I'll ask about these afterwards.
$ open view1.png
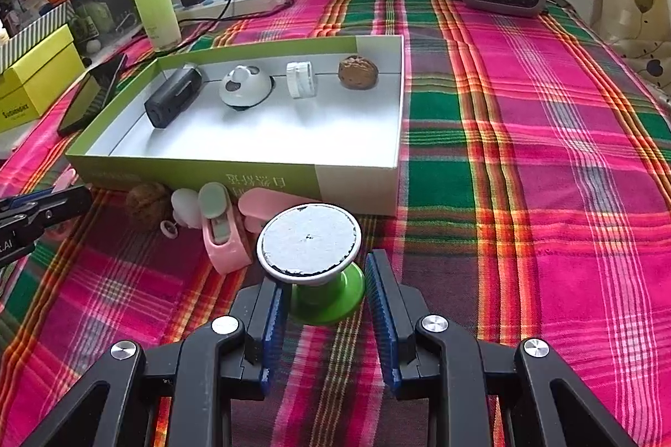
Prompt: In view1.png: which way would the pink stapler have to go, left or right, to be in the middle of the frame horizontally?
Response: right

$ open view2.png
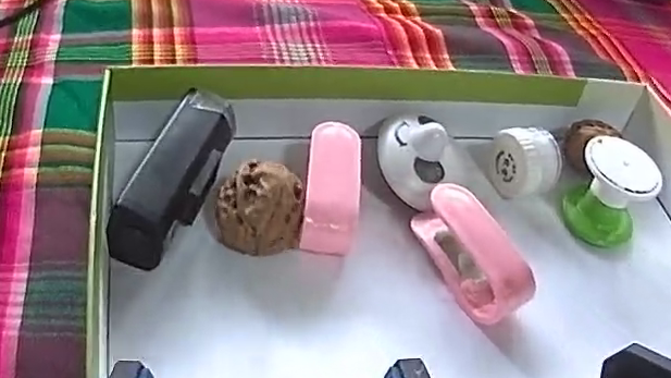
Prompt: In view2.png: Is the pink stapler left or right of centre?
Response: right

